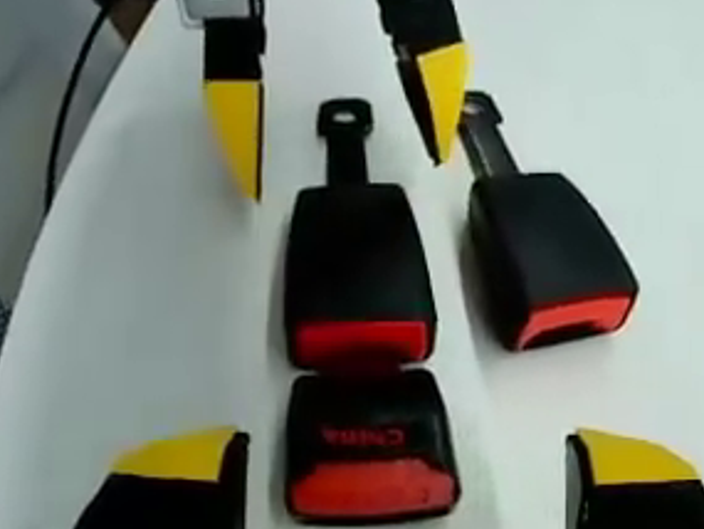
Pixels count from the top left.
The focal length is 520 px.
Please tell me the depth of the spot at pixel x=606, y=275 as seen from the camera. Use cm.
The spot at pixel x=606, y=275 sits about 16.8cm away.
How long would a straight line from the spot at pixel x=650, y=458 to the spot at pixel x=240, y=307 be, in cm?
Looks like 15.5cm.
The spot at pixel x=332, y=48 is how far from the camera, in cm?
Maybe 31.3cm.
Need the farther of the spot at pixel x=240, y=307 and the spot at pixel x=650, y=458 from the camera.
The spot at pixel x=240, y=307.
